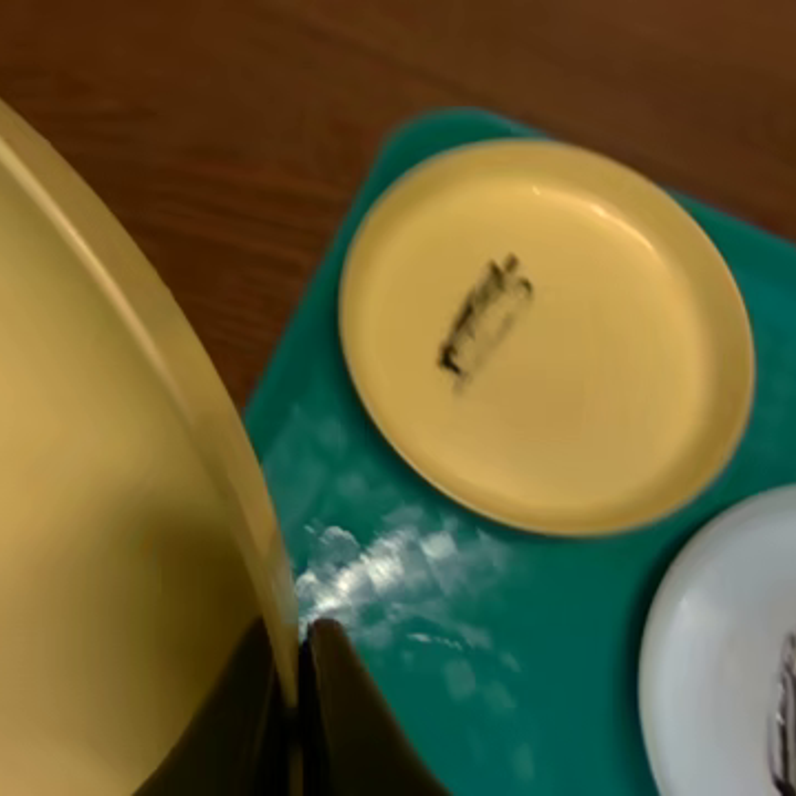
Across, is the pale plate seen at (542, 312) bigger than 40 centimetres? No
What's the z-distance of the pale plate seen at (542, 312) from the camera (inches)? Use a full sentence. Looking through the camera, the pale plate seen at (542, 312) is about 13 inches away.
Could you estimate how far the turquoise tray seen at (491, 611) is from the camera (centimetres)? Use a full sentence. The distance between the lens and the turquoise tray seen at (491, 611) is 30 centimetres.
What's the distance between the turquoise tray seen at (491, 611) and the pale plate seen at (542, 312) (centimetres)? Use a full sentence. A string stretched from the turquoise tray seen at (491, 611) to the pale plate seen at (542, 312) would measure 14 centimetres.
